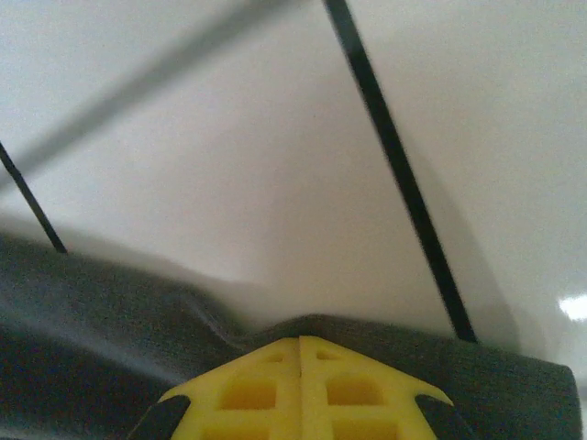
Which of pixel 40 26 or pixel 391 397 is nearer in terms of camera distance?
pixel 391 397

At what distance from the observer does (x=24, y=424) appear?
12.3cm

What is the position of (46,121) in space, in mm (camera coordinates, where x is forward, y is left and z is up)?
(93, 64, 26)

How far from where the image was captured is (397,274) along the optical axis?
0.079 meters

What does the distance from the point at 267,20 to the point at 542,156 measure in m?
0.057

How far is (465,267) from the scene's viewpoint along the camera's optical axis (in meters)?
0.074

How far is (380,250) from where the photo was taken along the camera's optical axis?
7.8cm

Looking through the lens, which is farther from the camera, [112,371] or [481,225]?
[112,371]

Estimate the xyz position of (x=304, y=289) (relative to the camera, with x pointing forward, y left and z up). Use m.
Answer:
(0.087, -0.003, -0.016)

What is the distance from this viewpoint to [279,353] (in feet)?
0.265

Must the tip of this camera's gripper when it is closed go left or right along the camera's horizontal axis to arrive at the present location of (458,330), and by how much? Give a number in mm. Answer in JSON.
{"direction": "right", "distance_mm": 34}

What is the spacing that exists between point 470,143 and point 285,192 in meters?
0.038

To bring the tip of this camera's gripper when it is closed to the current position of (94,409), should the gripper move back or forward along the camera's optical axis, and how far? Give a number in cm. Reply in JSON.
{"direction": "forward", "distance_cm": 2.3}

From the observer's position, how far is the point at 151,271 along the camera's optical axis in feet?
0.326

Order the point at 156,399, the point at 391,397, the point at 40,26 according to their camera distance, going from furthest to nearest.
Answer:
the point at 156,399 > the point at 40,26 > the point at 391,397

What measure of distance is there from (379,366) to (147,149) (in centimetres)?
7.2

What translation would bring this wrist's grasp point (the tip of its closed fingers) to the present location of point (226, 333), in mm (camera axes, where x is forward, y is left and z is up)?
(1, 19, 6)

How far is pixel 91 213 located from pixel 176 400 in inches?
2.37

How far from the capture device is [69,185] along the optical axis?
9.8 cm

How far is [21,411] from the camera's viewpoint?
0.401 feet

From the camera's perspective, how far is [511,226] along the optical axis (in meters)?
0.069

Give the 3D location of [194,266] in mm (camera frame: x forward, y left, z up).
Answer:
(94, 26, -11)

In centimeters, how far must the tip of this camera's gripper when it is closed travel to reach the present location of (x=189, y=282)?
3.5

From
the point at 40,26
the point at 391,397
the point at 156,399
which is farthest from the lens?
the point at 156,399

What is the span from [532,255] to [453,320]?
21 mm

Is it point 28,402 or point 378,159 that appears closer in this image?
point 378,159

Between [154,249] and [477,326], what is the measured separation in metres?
0.080
